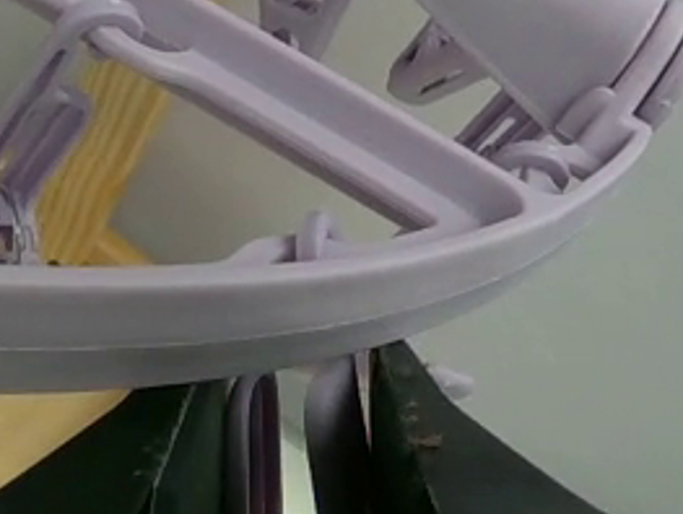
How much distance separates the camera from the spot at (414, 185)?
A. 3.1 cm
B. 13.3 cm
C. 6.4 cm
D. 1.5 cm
B. 13.3 cm
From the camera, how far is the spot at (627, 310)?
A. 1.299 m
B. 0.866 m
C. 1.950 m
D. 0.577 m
D. 0.577 m
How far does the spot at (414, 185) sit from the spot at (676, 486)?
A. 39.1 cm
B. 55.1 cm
B. 55.1 cm
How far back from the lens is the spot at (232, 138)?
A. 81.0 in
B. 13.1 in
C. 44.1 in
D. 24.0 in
D. 24.0 in
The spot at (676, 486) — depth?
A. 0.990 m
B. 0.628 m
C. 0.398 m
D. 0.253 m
B. 0.628 m
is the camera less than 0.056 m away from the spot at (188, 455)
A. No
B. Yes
A. No
